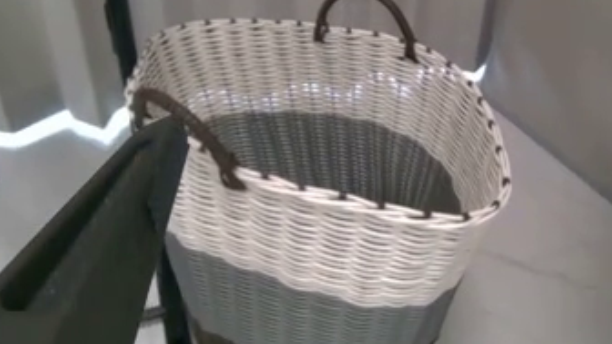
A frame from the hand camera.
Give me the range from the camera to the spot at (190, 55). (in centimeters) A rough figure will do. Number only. 86
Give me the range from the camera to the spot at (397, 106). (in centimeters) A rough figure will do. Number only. 80
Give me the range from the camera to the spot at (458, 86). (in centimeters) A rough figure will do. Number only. 70
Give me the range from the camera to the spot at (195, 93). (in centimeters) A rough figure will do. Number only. 88
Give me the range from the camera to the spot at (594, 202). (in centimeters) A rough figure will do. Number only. 121
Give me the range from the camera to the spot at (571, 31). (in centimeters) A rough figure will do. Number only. 128
